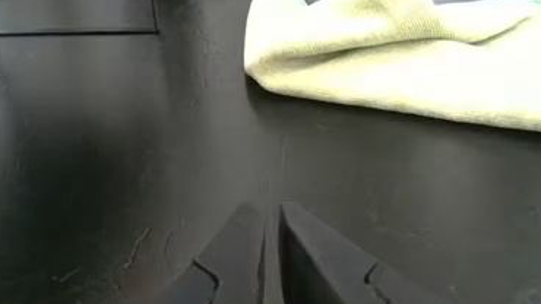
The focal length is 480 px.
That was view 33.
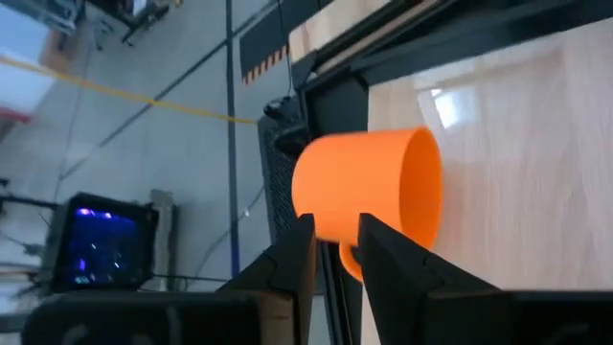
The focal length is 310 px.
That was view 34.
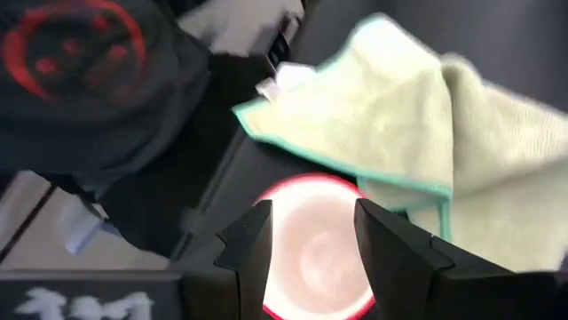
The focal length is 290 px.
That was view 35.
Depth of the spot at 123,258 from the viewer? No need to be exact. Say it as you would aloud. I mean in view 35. one hundred fifteen centimetres
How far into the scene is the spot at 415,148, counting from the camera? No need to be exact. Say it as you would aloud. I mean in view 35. twenty-one centimetres
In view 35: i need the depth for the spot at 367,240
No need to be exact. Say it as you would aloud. nine centimetres
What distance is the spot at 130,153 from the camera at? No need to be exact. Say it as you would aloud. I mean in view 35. fifty-eight centimetres
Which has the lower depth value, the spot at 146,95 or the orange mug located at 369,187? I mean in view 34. the orange mug located at 369,187
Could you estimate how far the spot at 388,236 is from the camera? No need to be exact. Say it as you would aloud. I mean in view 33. twenty-seven centimetres
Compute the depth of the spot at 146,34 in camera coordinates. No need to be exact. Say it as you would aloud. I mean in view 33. forty-seven centimetres
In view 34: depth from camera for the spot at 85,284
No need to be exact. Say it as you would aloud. one hundred seventy-five centimetres
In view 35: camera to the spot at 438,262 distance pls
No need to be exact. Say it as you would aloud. six centimetres
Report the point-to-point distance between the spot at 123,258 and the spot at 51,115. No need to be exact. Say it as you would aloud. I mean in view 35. eighty-six centimetres
